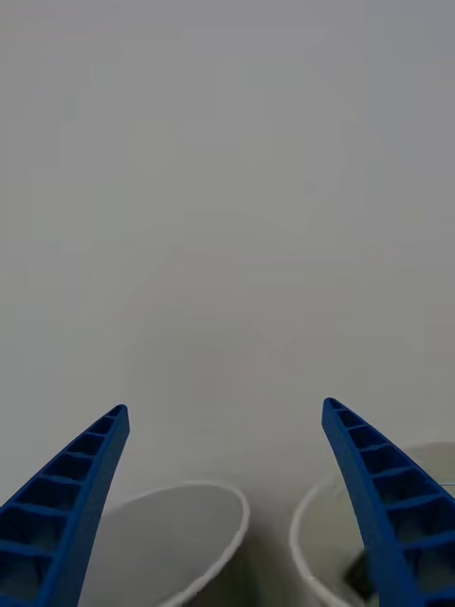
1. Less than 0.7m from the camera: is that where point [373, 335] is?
yes
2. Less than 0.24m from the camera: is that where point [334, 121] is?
no
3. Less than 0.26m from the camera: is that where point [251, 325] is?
no
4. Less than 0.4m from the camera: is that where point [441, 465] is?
yes
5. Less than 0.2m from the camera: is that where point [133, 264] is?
no
